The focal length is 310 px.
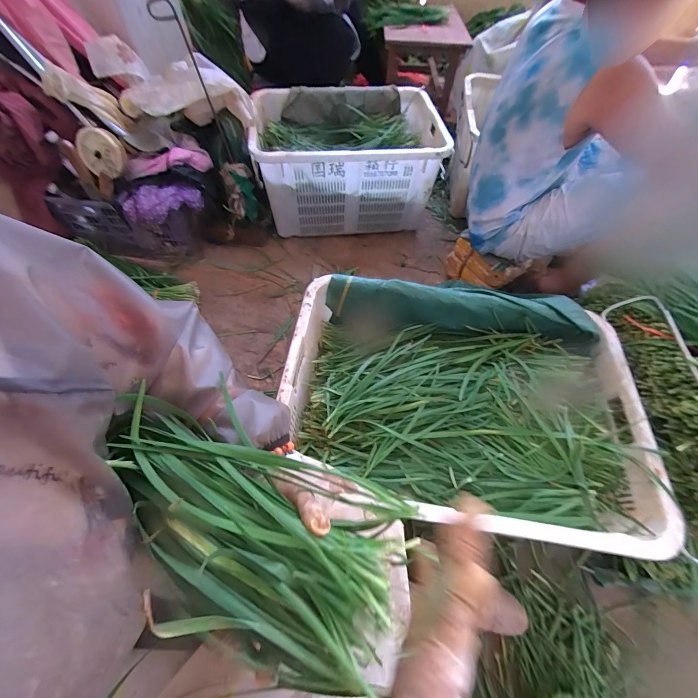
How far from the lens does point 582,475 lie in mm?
562

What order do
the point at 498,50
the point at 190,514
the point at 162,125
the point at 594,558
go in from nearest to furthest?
the point at 190,514 → the point at 594,558 → the point at 162,125 → the point at 498,50

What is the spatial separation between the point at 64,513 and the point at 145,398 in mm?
105

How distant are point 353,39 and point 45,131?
1.022 m

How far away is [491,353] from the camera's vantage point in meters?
0.721

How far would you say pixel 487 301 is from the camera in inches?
27.40

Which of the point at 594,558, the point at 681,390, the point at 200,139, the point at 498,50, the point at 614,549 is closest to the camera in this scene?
the point at 614,549

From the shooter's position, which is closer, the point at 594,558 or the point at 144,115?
the point at 594,558

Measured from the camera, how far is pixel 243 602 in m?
0.235

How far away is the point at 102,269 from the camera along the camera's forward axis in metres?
0.252

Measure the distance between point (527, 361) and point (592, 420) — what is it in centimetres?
16.1

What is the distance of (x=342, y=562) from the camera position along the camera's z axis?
240 millimetres

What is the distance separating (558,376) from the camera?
666 millimetres

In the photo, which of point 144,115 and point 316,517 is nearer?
point 316,517

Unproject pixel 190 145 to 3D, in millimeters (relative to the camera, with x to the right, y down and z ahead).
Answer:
(-511, -656, 1012)

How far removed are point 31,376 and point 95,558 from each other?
127 millimetres

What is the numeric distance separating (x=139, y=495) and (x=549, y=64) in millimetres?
1019

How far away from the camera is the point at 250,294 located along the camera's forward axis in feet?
3.616

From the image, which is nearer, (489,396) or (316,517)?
(316,517)

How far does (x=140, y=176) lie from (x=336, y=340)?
794mm

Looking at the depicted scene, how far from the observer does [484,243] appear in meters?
0.947

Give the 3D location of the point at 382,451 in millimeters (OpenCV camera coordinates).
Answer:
(65, 201, 615)

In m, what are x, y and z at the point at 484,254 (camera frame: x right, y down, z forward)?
(0.426, -0.297, 0.989)
